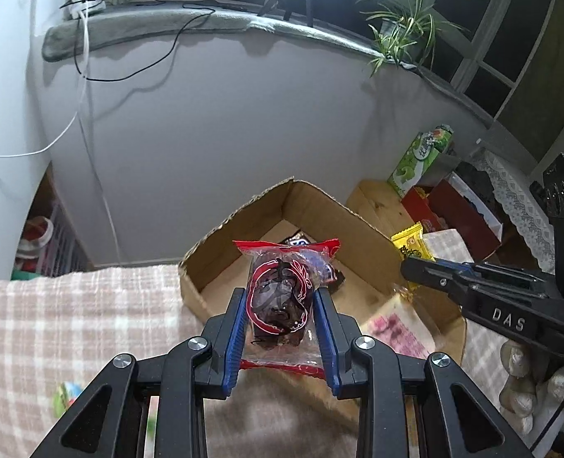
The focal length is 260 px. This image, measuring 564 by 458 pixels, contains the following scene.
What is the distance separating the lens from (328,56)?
474 millimetres

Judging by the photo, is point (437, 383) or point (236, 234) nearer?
point (437, 383)

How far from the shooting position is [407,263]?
6.59 inches

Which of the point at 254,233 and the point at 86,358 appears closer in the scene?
the point at 86,358

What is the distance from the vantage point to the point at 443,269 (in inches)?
5.60

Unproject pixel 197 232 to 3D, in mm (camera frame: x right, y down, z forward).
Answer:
(-282, 13, 817)

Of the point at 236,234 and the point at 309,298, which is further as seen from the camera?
the point at 236,234

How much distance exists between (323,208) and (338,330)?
7.87 inches

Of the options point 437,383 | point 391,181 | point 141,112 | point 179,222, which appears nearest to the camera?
point 437,383

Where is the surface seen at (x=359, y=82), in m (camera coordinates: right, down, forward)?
(0.200, -0.377, 0.552)

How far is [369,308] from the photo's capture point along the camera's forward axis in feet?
0.868

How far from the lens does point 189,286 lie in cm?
16.5

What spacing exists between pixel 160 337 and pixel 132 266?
2.604 feet

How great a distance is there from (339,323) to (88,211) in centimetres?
76.7

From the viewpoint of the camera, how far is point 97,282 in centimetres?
19.5

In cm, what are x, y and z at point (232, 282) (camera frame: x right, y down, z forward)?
(-4.8, 5.2, 24.0)

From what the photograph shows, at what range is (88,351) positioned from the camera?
0.155m

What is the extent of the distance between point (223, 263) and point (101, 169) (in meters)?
0.508

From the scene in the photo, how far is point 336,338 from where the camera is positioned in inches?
3.21

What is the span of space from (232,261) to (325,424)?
0.606 feet

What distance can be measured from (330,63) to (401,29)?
0.213 meters

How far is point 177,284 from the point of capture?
22.7 cm

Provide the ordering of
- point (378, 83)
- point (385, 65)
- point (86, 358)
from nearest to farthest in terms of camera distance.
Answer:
point (86, 358) < point (385, 65) < point (378, 83)
